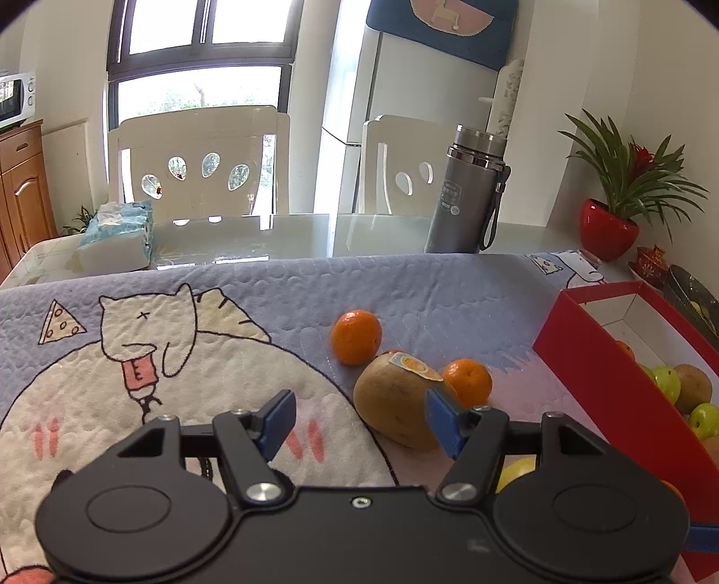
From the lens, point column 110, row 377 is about 18.9 cm away.
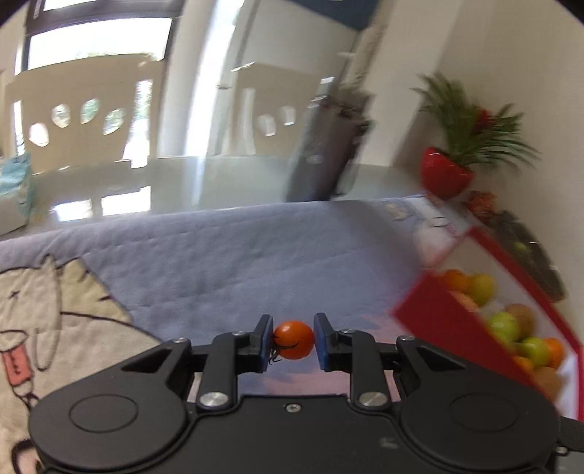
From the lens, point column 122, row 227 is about 21.6 cm away.
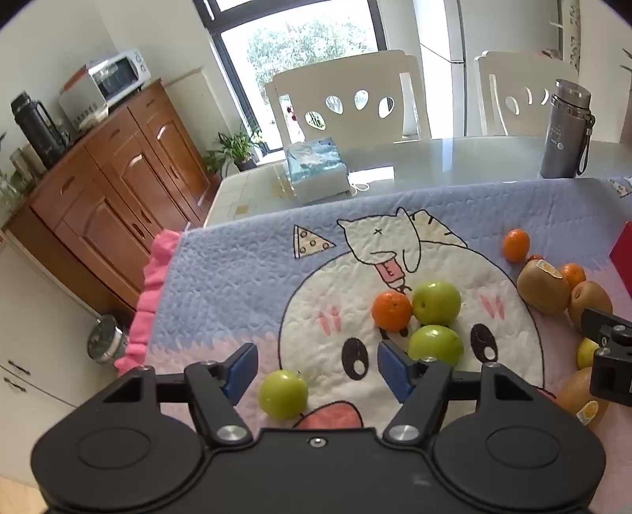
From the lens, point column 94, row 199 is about 94.2 cm away.
